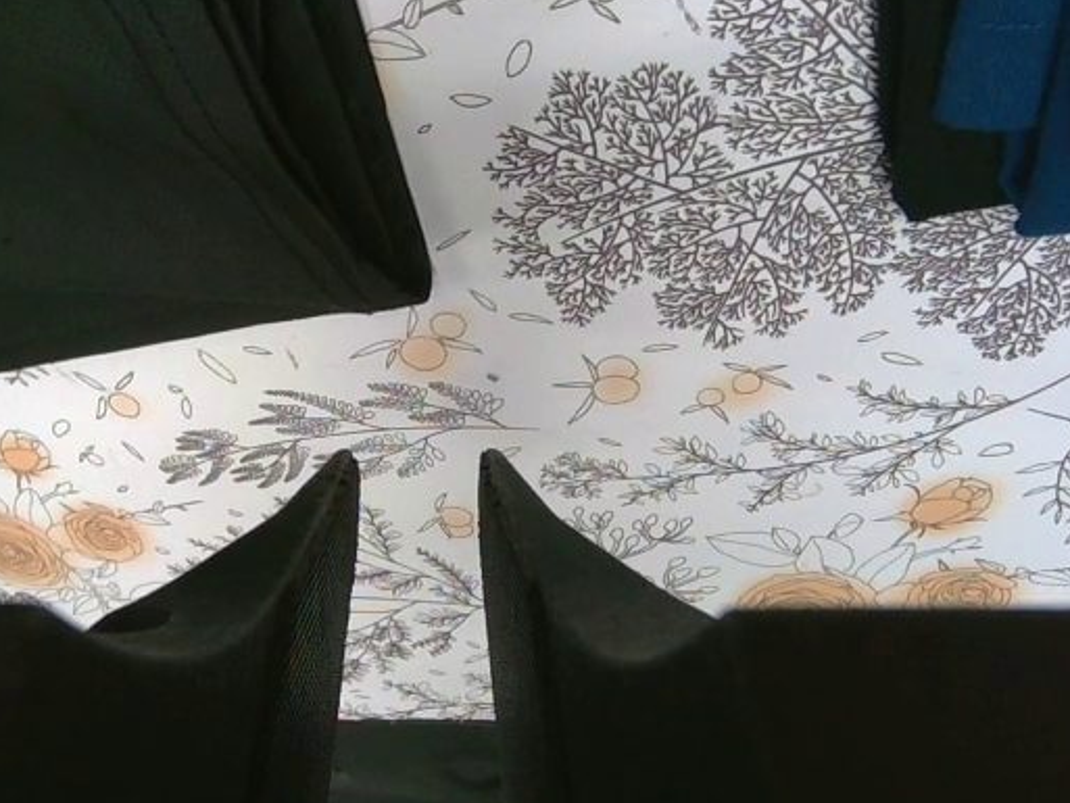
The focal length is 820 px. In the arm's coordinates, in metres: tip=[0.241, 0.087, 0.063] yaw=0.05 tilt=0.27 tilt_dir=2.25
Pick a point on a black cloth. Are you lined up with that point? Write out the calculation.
Black cloth: pixel (74, 115)
Spot straight below the gripper: (456, 304)
Offset right in the picture ~ -0.077 m
Offset up in the picture ~ 0.046 m
Picture right, in the arm's axes = (cos(yaw), sin(yaw)) = (cos(0.05), sin(0.05)) = (0.999, 0.050)
Picture up, in the arm's axes = (-sin(yaw), cos(yaw)) = (-0.050, 0.999)
Move = offset right * picture right + offset up * picture up = -0.077 * (0.999, 0.050) + 0.046 * (-0.050, 0.999) = (-0.079, 0.042) m
New position = tip + move = (0.241, 0.087) + (-0.079, 0.042) = (0.162, 0.129) m
Distance to move = sqrt((-0.079)**2 + 0.042**2) = 0.089 m
Lined up (within 0.02 m)? 0.089 >= 0.02, so no
